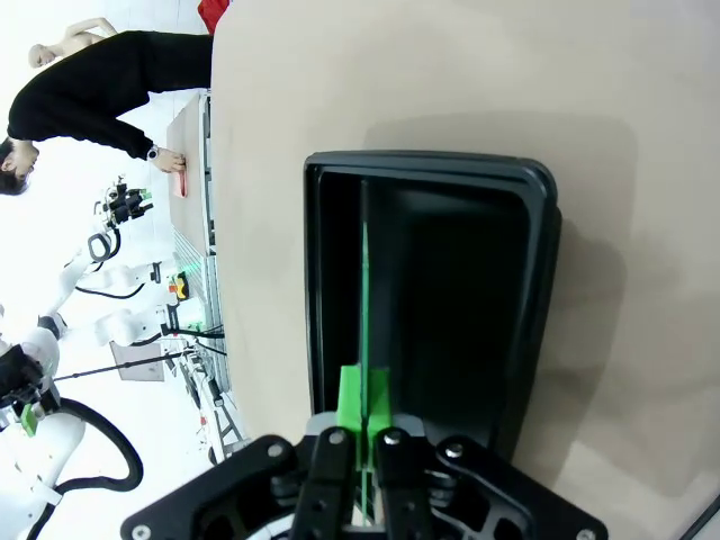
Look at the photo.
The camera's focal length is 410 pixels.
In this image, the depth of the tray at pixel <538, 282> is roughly 4 in.
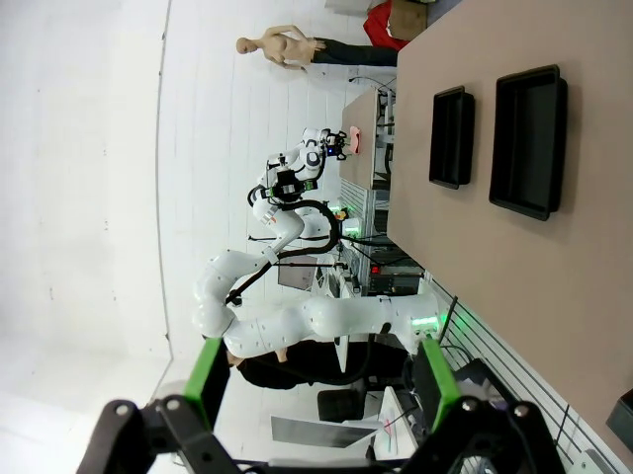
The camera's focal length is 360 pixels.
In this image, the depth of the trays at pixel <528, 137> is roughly 16 in.
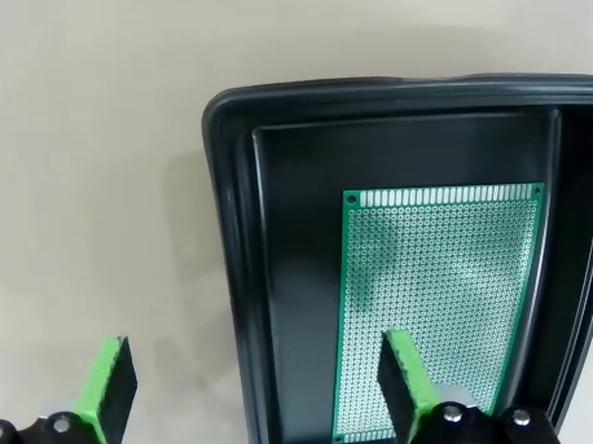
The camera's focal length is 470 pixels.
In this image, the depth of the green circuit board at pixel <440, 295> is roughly 7 in.
